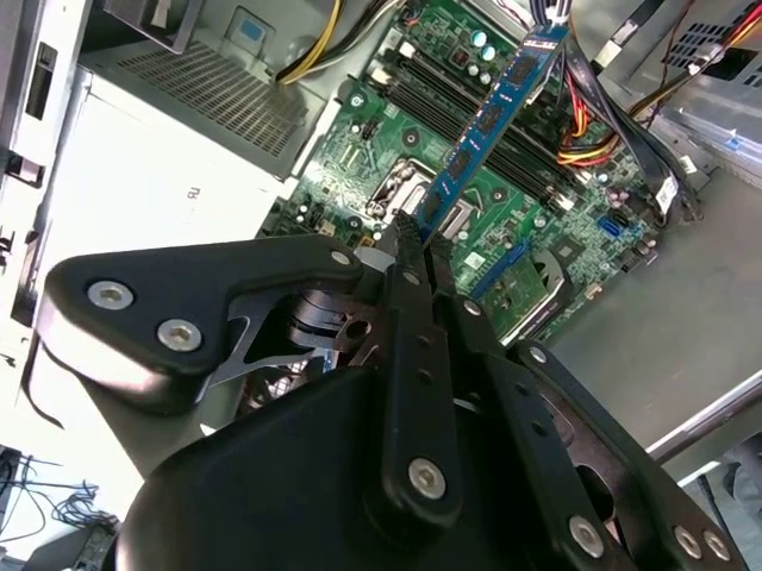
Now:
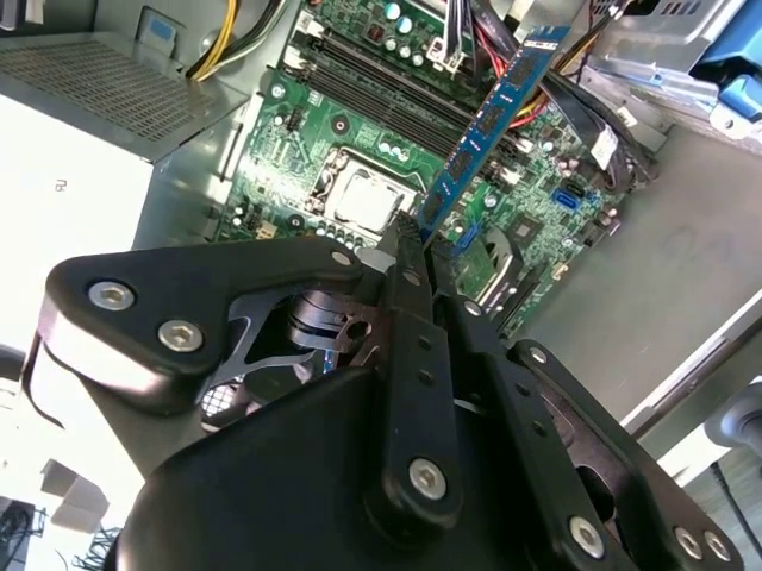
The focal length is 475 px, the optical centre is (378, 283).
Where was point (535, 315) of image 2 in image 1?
[563, 329]
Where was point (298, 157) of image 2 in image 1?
[366, 164]
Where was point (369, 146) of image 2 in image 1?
[435, 161]
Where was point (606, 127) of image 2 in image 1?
[670, 174]
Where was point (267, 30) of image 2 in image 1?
[357, 42]
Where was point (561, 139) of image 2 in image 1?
[614, 172]
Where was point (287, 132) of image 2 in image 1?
[360, 140]
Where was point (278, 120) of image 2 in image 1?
[354, 129]
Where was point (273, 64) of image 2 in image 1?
[354, 74]
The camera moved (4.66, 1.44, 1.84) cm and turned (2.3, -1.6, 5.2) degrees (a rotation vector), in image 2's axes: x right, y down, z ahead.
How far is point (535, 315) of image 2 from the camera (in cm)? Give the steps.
Same point in image 1: (563, 329)
Lens distortion: small
Without the rotation = (563, 329) rotated by (-2.3, 1.6, -5.2) degrees = (584, 331)
Disparity in x = 584 − 535 = 49 px
Pixels from centre = 584 − 378 = 206 px
Depth = (focal length × move right − pixels from centre × move ahead) ÷ disparity = (475 × 4.66 − 206 × 1.84) ÷ 49 = (2213.5 − 379.04) ÷ 49 = 1834.46 ÷ 49 = 37.4 cm
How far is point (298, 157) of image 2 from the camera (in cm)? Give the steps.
Same point in image 1: (366, 164)
Lens distortion: small
Without the rotation = (366, 164) rotated by (-2.3, 1.6, -5.2) degrees = (370, 185)
Disparity in x = 370 − 298 = 72 px
Pixels from centre = 370 − 378 = -8 px
Depth = (focal length × move right − pixels from centre × move ahead) ÷ disparity = (475 × 4.66 − (-8) × 1.84) ÷ 72 = (2213.5 − (-14.72)) ÷ 72 = 2228.22 ÷ 72 = 30.9 cm
